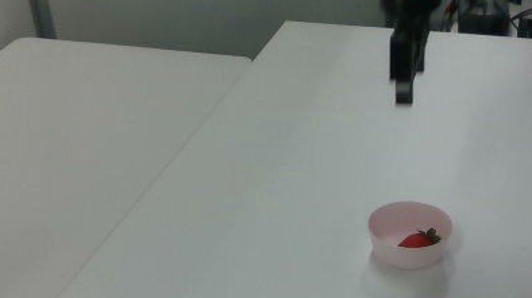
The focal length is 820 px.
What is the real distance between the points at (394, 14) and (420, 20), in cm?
5.2
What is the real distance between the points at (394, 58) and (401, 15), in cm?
5.2
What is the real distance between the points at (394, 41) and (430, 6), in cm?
6.0
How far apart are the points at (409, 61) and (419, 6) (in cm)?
6.5
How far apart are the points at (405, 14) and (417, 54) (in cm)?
5.4
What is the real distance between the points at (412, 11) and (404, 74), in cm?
7.5
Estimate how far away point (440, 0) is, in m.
0.995
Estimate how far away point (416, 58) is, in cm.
101.4
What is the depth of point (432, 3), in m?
0.983
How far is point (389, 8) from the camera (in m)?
0.996
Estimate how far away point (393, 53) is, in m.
0.988
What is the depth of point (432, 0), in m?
0.981
